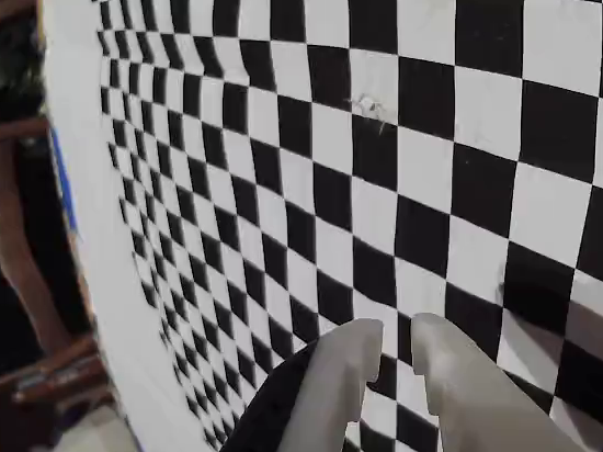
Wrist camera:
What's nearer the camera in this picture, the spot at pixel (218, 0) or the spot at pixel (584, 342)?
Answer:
I'd say the spot at pixel (584, 342).
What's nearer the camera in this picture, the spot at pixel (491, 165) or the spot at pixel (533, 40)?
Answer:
I'd say the spot at pixel (533, 40).
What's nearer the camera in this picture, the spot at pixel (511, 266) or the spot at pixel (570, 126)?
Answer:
I'd say the spot at pixel (570, 126).
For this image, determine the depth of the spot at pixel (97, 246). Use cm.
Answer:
About 52.8 cm.
